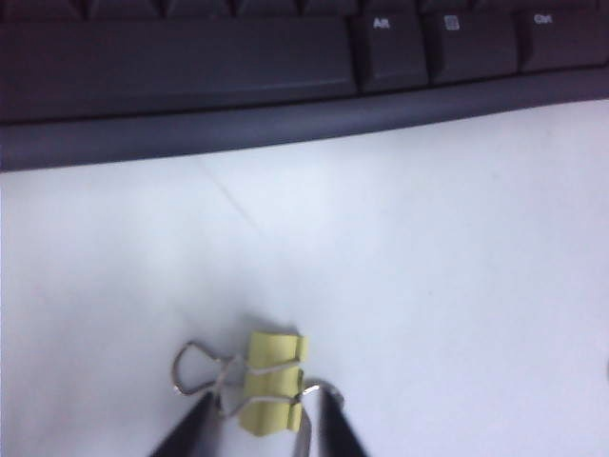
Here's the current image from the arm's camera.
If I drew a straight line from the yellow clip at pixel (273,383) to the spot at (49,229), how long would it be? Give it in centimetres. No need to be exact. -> Around 7 centimetres, point to point.
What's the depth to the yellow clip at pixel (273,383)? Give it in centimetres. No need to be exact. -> It's 12 centimetres away.
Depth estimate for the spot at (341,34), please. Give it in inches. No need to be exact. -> It's roughly 5 inches from the lens.
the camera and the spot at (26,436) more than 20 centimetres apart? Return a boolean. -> False
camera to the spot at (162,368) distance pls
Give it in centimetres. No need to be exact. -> About 11 centimetres from the camera.
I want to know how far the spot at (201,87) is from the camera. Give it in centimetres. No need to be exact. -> I'd estimate 11 centimetres.
